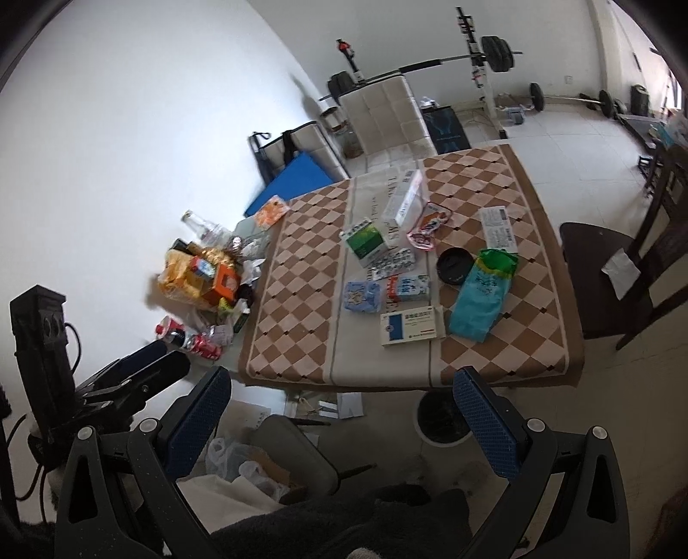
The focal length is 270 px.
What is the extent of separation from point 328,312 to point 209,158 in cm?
97.2

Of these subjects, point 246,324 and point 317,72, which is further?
point 317,72

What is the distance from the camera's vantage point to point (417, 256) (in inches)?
24.75

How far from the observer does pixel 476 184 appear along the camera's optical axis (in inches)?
25.05

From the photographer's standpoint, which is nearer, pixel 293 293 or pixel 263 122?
pixel 293 293

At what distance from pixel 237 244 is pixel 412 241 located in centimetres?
67.8

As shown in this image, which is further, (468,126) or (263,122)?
(468,126)

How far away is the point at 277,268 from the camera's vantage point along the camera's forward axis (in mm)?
868

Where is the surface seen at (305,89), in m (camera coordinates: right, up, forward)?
(-0.327, 1.830, 1.862)

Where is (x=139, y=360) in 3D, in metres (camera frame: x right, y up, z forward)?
(-0.169, -0.057, 0.169)

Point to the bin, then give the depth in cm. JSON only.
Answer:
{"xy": [443, 419], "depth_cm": 94.7}

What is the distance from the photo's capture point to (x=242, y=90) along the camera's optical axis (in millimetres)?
1193

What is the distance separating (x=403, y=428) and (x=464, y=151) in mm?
1171

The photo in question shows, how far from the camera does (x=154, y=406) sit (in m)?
0.715

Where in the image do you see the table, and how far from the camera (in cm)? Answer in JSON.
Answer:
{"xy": [297, 275], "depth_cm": 80.2}

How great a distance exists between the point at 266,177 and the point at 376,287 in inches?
44.50

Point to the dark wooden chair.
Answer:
(619, 275)

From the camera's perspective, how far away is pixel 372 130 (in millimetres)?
1323

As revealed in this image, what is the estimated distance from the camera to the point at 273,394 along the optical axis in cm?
128.9

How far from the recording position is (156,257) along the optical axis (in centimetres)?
81.1
